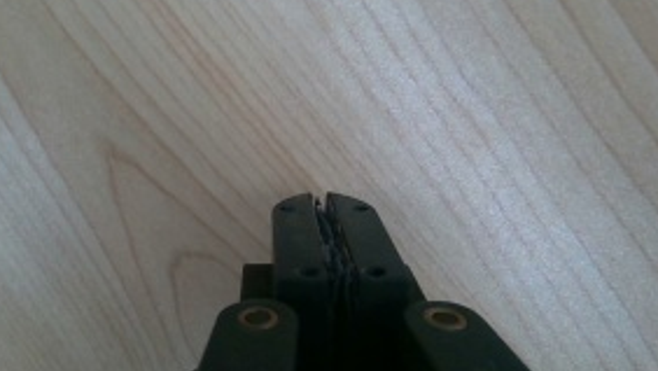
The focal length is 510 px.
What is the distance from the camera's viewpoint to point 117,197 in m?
0.11

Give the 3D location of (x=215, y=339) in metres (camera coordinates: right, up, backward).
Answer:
(-0.015, -0.021, -0.066)

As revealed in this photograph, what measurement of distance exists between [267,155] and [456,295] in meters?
0.05

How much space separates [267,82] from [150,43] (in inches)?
1.11

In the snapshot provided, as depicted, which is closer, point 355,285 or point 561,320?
point 355,285

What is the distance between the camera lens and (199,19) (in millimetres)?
114

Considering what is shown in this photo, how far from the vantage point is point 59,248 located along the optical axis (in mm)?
113

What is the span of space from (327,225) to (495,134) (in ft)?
0.15

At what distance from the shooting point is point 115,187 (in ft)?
0.37

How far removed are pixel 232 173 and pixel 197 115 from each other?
16 millimetres

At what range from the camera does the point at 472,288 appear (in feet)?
0.39

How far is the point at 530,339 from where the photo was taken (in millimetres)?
120

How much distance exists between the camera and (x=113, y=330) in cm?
11.4

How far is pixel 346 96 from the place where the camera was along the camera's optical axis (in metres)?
0.12

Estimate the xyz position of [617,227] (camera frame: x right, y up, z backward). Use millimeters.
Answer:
(64, -10, -120)

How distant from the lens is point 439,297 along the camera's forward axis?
118 millimetres

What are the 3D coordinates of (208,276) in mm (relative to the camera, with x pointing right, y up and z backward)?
(-28, -21, -115)

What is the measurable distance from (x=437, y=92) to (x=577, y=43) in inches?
1.26

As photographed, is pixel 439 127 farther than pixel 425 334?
Yes

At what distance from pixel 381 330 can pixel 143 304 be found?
6.3cm

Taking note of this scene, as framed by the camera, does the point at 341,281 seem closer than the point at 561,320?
Yes
